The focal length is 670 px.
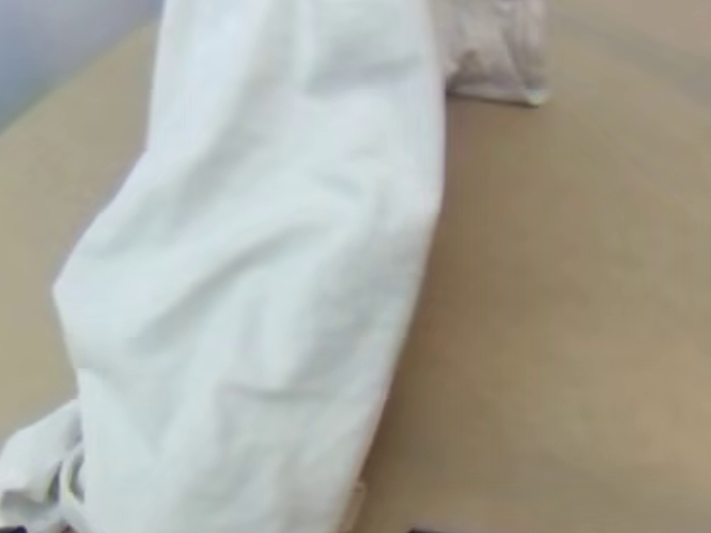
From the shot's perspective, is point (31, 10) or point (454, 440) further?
point (31, 10)

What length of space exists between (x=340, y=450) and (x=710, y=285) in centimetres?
23.5

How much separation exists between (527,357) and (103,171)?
1.047 ft

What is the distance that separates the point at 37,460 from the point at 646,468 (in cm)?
26.1

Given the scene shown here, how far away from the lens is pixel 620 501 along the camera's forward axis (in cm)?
24.2

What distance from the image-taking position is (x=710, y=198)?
1.202 feet

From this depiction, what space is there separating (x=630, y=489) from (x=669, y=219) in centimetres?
17.4

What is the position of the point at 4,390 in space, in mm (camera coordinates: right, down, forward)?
(-184, 63, 314)

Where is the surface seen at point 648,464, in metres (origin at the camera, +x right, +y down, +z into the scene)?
(0.125, 0.075, 0.252)

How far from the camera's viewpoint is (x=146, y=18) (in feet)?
2.608

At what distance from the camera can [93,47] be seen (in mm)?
734

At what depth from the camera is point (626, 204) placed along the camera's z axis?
0.367 metres

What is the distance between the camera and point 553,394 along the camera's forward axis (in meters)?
0.281

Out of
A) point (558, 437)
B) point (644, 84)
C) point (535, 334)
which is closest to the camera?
point (558, 437)

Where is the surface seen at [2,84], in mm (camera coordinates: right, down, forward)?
(-371, -214, 642)

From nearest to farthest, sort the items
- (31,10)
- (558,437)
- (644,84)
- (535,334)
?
1. (558,437)
2. (535,334)
3. (644,84)
4. (31,10)

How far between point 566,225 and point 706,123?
17.1 centimetres

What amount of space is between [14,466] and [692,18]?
0.650 meters

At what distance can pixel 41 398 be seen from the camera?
1.008 feet

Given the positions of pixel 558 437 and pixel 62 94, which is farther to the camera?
pixel 62 94

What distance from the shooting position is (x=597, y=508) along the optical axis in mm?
240

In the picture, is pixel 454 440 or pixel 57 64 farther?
pixel 57 64

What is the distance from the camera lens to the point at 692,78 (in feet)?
1.534
